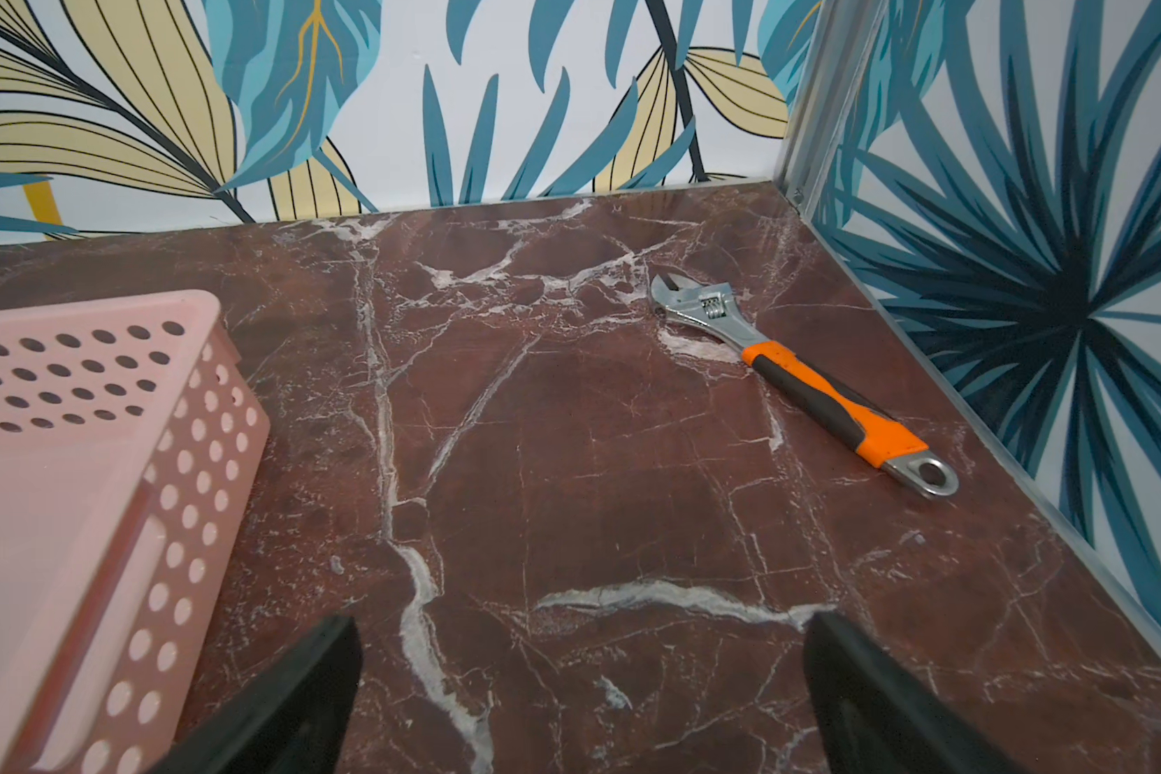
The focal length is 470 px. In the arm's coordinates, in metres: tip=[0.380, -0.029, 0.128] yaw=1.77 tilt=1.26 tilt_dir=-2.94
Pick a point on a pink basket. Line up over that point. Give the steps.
Pink basket: at (94, 422)
Where the gripper would land: (580, 750)
Gap right in the image ≈ -0.255 m
Gap up in the image ≈ 0.124 m
Image right, in the arm's axes = (cos(yaw), sin(yaw)) = (cos(1.77), sin(1.77)) = (-0.198, 0.980)
Image up, in the arm's axes = (-sin(yaw), cos(yaw)) = (-0.980, -0.198)
Move = gap right · image right + gap up · image up = -0.255 · (-0.198, 0.980) + 0.124 · (-0.980, -0.198) = (-0.071, -0.274) m
New position = tip + move = (0.380, -0.029) + (-0.071, -0.274) = (0.309, -0.303) m
Distance to move = √((-0.071)² + (-0.274)²) = 0.283 m
Lined up to begin with (within 0.02 m)? 0.283 ≥ 0.02, so no
